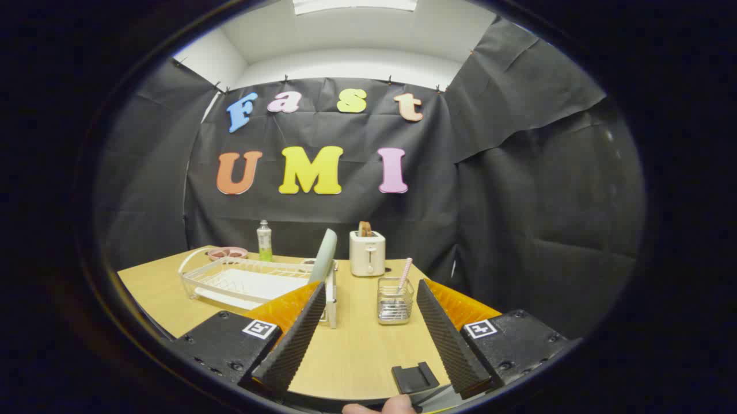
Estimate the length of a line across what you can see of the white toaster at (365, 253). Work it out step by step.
Actual span ~ 12.7 cm
Opposite edges: (349, 253), (384, 253)
Span in the image = 384 - 349 = 35 px
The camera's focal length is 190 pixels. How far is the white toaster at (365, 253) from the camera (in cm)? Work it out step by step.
Distance from the camera = focal length * actual span / span in the image = 190 * 12.7 / 35 = 68.9 cm
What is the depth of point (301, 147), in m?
0.93
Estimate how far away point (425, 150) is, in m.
1.09
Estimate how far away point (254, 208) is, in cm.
87.5
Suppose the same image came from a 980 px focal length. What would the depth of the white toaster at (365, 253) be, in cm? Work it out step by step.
Distance from the camera = focal length * actual span / span in the image = 980 * 12.7 / 35 = 355.6 cm
